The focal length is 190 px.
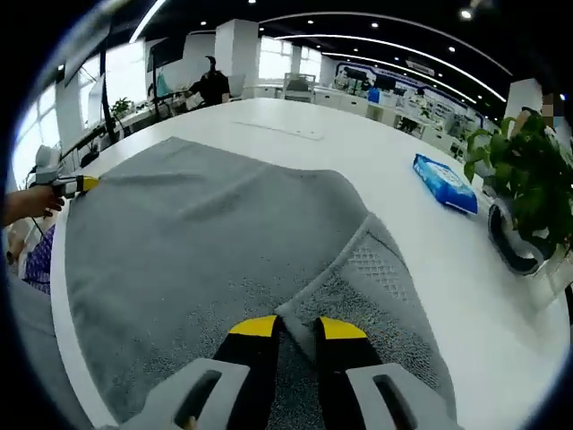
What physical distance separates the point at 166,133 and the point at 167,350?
58.7cm

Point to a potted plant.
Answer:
(525, 180)

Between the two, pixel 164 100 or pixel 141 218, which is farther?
pixel 164 100

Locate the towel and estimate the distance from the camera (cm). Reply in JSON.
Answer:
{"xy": [197, 233], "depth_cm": 16.6}

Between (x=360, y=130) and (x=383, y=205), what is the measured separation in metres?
0.427

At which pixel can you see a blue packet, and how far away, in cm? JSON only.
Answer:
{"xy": [444, 181], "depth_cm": 25.4}

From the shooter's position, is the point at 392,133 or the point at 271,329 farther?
the point at 392,133

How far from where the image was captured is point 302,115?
1.940 feet

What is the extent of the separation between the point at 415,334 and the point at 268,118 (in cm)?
61.6

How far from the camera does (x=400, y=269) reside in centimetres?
13.7

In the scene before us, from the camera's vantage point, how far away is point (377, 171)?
307 millimetres

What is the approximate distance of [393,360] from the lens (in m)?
0.086

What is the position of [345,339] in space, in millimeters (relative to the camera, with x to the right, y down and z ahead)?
(25, 55, 80)

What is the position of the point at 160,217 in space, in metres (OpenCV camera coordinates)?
(-0.153, -0.014, 0.177)

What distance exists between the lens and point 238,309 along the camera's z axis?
0.396ft

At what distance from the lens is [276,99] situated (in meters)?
0.906

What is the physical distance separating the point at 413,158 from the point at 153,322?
598 millimetres

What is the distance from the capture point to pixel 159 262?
0.138 meters

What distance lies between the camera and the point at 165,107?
127.2cm

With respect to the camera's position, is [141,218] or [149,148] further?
[149,148]
